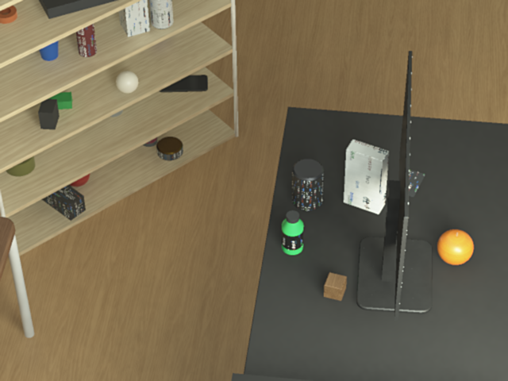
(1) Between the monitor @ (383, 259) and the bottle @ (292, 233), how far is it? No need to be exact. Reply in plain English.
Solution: The segment joining the bottle @ (292, 233) and the monitor @ (383, 259) has a length of 0.2 meters.
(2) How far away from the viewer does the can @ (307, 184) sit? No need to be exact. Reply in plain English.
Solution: The can @ (307, 184) has a depth from the camera of 3.3 meters.
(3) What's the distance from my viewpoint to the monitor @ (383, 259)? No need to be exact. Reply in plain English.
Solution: By my estimate, the monitor @ (383, 259) is 3.1 meters from the camera.
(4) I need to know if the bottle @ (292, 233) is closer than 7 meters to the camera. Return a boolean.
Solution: True
